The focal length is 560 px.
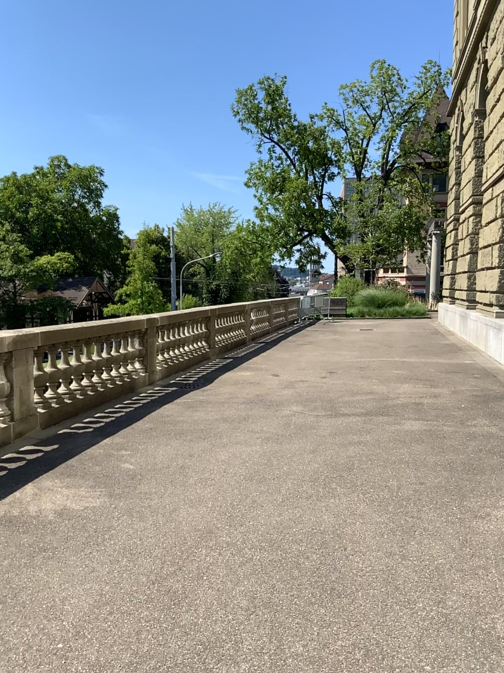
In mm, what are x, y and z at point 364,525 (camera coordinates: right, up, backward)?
(694, -1195, -3418)

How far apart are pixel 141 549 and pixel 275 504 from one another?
982 mm

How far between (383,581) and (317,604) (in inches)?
16.0

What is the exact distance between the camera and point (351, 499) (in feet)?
12.6

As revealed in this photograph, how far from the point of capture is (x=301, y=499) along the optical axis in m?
3.86

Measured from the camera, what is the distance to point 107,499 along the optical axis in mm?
3930

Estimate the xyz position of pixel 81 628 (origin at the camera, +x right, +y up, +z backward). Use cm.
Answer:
(-73, -129, -243)

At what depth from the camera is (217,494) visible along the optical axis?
13.0 ft

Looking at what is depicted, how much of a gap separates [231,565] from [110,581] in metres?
0.62

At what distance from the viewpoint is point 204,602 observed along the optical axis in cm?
261

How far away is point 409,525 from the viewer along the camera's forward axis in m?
3.39

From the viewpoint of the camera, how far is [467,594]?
2656 mm

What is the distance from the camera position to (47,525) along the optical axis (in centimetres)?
355

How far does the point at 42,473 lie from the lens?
4.71 metres

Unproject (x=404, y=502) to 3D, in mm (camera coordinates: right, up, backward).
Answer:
(1030, -1161, -3773)
